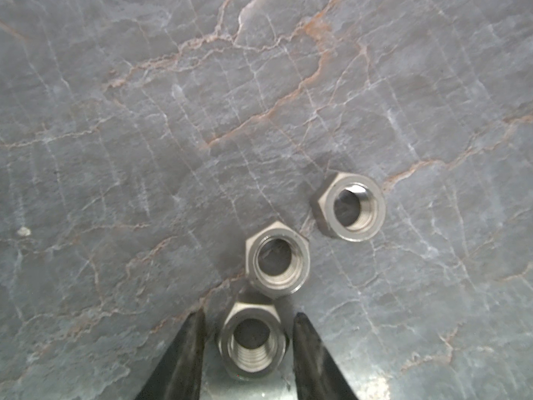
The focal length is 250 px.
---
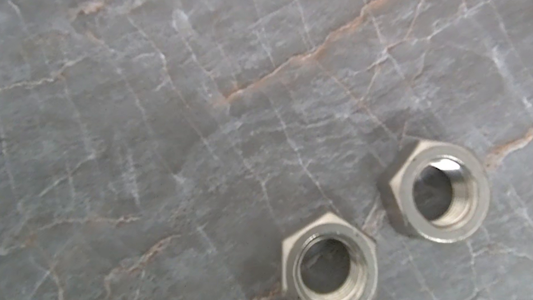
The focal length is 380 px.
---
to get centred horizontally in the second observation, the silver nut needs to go left.
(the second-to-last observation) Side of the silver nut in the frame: right.
